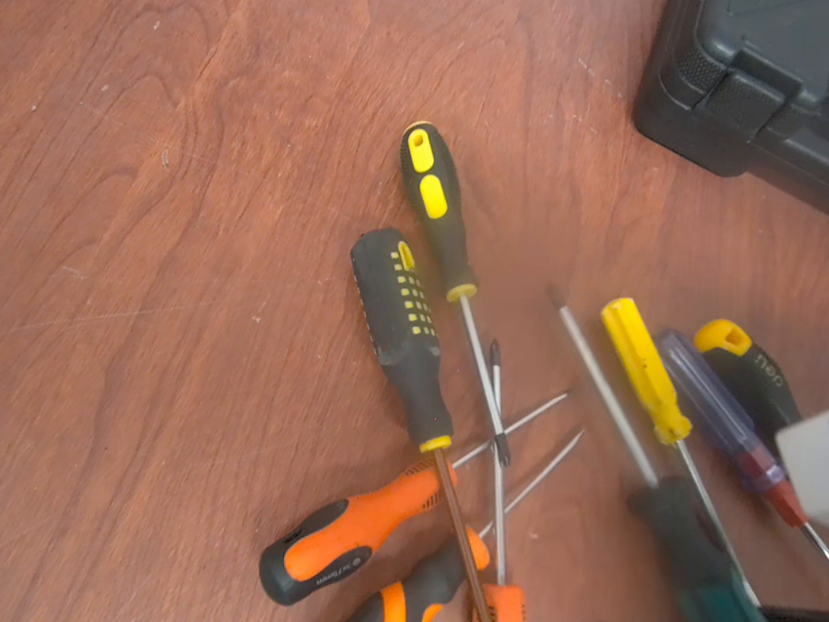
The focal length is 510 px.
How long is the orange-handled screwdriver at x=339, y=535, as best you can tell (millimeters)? Around 75 mm, longest side.
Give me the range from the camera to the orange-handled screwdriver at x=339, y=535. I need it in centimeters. Estimated at 19.0 cm.
